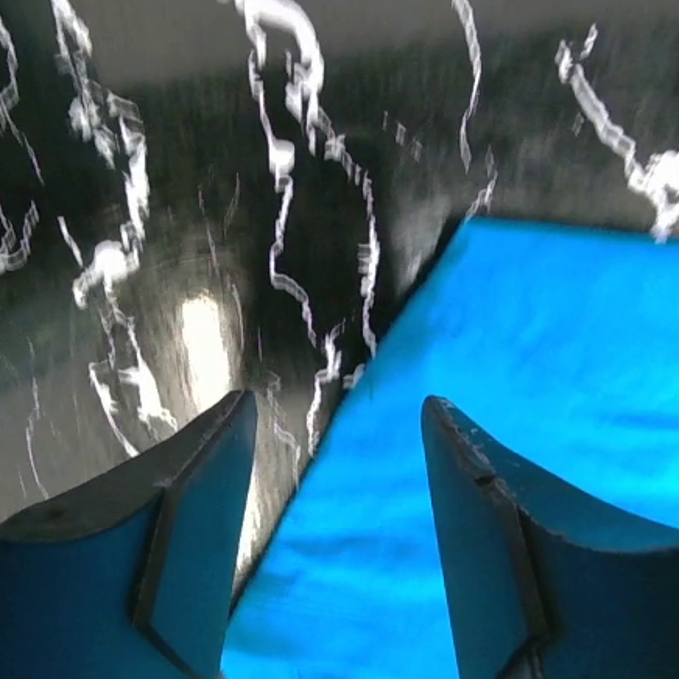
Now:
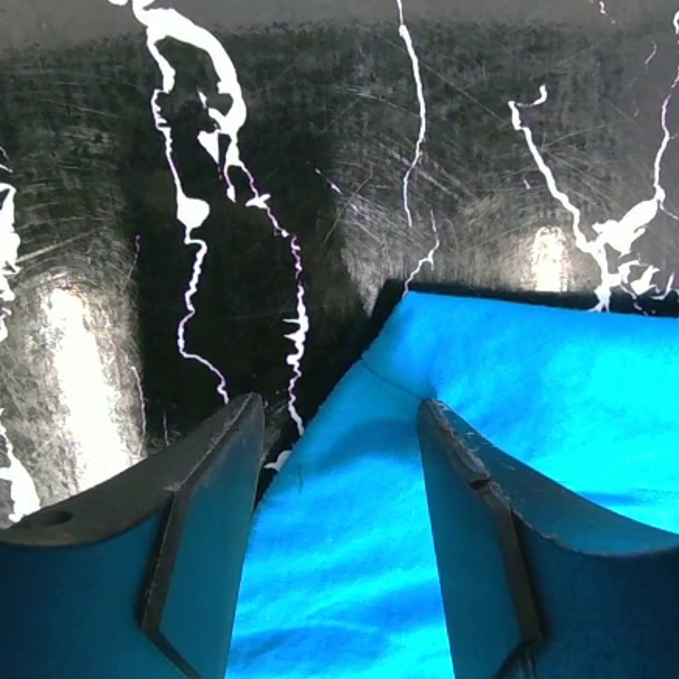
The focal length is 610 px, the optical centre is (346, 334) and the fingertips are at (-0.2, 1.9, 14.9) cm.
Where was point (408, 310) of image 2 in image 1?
[465, 242]
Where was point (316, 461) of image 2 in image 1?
[386, 370]
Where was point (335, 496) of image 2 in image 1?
[402, 408]
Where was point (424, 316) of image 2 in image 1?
[481, 247]
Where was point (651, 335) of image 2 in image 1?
out of view
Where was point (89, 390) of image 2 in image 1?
[200, 307]
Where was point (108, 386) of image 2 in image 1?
[214, 304]
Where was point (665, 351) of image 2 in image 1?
out of view
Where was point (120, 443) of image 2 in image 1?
[224, 353]
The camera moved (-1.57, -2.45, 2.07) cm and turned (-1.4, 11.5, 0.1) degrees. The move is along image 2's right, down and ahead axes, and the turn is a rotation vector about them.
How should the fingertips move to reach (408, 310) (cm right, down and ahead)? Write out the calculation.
Same point in image 1: (465, 242)
Lens distortion: small
Without the rotation = (465, 242) rotated by (1.4, -11.5, -0.1) degrees = (341, 228)
Shift in y = 228 - 310 = -82 px
Pixels from centre = 228 - 334 = -106 px
Depth = (focal length * move down - pixels from centre * move ahead) / shift = (610 * (-2.45) - (-106) * 2.07) / (-82) = (-1494.5 - (-219.42)) / (-82) = -1275.08 / (-82) = 15.5 cm
Right of the camera = (x - centre x) * depth / focal length = (408 - 346) * 15.5 / 610 = 1.6 cm
Down from the camera = (y - centre y) * depth / focal length = (310 - 334) * 15.5 / 610 = -0.6 cm
Offset = (right, down, depth) - fingertips = (1.6, -0.6, 15.5) - (-0.2, 1.9, 14.9) = (1.8, -2.5, 0.6) cm
Between the fingers? no
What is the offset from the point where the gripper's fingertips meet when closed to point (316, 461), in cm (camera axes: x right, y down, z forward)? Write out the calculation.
Same point in image 1: (386, 370)
Lens distortion: small
Without the rotation = (386, 370) rotated by (1.4, -11.5, -0.1) degrees = (263, 355)
Shift in y = 355 - 461 = -106 px
Pixels from centre = 355 - 334 = 21 px
Depth = (focal length * move down - pixels from centre * move ahead) / shift = (610 * (-2.45) - 21 * 2.07) / (-106) = (-1494.5 - 43.47) / (-106) = -1537.97 / (-106) = 14.5 cm
Right of the camera = (x - centre x) * depth / focal length = (316 - 346) * 14.5 / 610 = -0.7 cm
Down from the camera = (y - centre y) * depth / focal length = (461 - 334) * 14.5 / 610 = 3.0 cm
Offset = (right, down, depth) - fingertips = (-0.7, 3.0, 14.5) - (-0.2, 1.9, 14.9) = (-0.5, 1.1, -0.4) cm
Between the fingers? yes
